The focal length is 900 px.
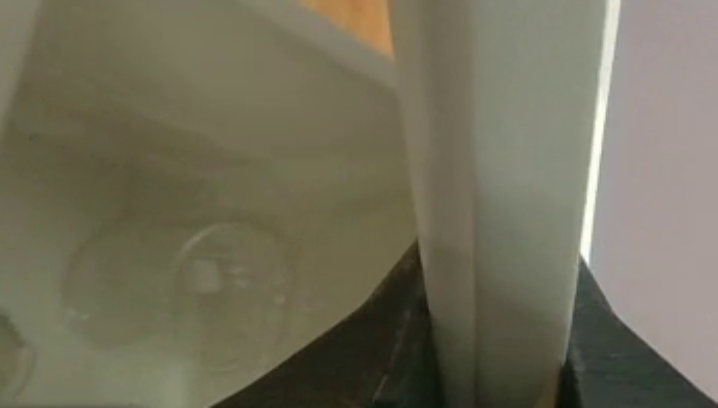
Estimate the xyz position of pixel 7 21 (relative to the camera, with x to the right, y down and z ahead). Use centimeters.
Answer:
(-7.9, -4.3, 22.3)

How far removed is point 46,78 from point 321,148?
10.9 cm

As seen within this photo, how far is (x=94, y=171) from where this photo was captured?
405mm

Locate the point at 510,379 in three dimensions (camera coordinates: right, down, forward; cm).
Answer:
(1.7, 1.9, 9.9)

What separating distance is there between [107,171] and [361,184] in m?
0.11

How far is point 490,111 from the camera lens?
72 mm

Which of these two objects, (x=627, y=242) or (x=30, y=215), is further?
(x=627, y=242)

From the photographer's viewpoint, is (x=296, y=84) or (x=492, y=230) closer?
(x=492, y=230)

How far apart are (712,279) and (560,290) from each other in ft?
1.95

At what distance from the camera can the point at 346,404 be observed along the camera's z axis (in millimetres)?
82

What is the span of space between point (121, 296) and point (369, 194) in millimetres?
113

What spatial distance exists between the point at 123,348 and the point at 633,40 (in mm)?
486

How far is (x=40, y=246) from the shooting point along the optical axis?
38.8 centimetres

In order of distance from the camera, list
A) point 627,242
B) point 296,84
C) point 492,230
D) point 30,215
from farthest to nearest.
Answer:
1. point 627,242
2. point 30,215
3. point 296,84
4. point 492,230

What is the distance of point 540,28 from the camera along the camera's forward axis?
0.215ft

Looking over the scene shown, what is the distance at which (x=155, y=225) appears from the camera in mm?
426

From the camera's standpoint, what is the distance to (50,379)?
15.38 inches

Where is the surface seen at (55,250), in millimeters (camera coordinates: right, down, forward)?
(-119, 18, 392)

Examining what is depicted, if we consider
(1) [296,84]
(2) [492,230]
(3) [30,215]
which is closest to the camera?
(2) [492,230]

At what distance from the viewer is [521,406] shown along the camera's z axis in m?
0.10

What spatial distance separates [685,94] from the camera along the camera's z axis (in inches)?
26.51
